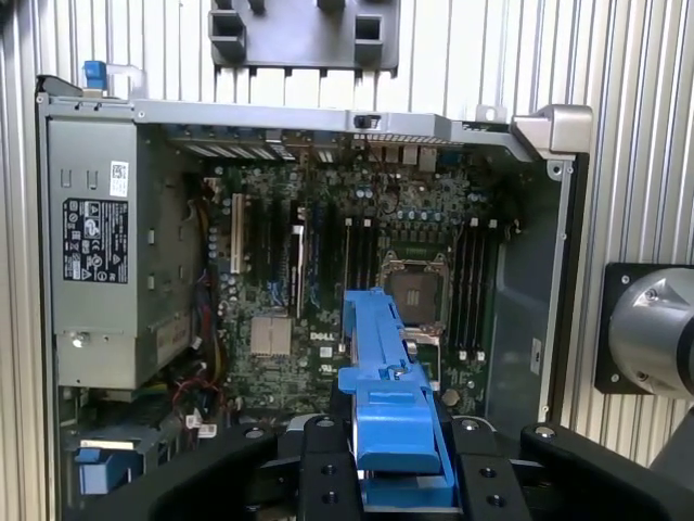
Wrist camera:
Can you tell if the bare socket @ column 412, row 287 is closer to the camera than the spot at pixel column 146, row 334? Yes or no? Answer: no
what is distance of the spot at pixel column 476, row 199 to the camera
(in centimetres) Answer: about 46.7cm
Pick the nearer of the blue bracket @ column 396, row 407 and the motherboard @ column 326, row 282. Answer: the blue bracket
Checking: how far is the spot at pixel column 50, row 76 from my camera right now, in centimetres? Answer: about 31.9cm
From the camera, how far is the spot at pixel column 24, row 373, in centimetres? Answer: about 52.2cm
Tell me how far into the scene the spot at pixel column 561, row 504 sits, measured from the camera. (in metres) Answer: about 0.109m
